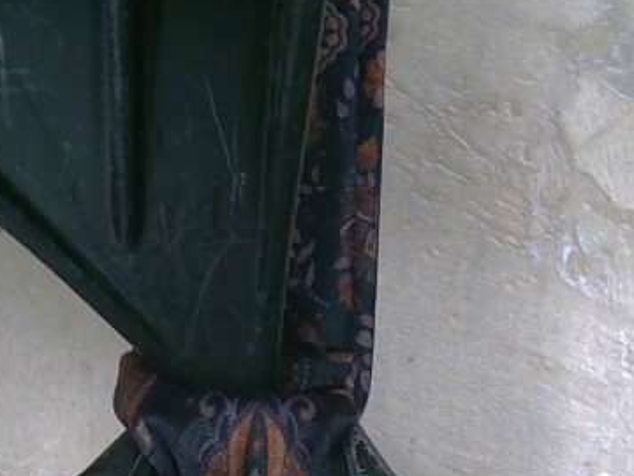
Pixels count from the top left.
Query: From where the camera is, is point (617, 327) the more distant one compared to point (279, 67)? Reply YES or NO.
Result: YES
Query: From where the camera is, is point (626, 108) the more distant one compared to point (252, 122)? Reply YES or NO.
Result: YES
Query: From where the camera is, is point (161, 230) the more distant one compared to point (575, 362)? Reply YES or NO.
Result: NO
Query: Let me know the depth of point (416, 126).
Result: 178 millimeters
